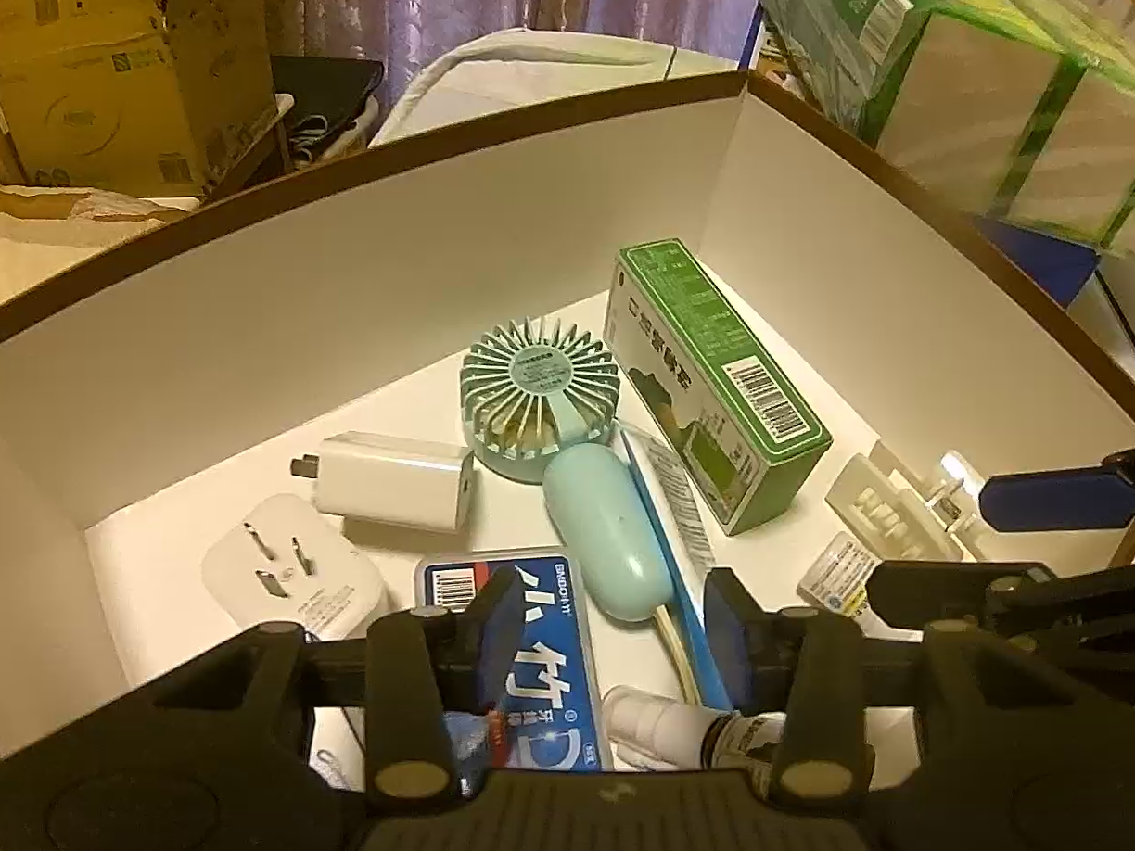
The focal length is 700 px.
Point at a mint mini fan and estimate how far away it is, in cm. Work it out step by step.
Location: (538, 391)
Opposite edges: (461, 401), (616, 401)
Size in the image = 616 − 461 = 155 px
Actual size ≈ 5.9 cm
Distance from the camera = focal length × actual size ÷ size in the image = 700 × 5.9 ÷ 155 = 26.6 cm
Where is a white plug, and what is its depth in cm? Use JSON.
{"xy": [388, 479], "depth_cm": 22.4}
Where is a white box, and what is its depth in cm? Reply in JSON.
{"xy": [131, 404], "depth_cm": 20.4}
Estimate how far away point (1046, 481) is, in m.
0.177
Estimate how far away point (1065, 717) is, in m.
0.060
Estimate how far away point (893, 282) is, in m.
0.275
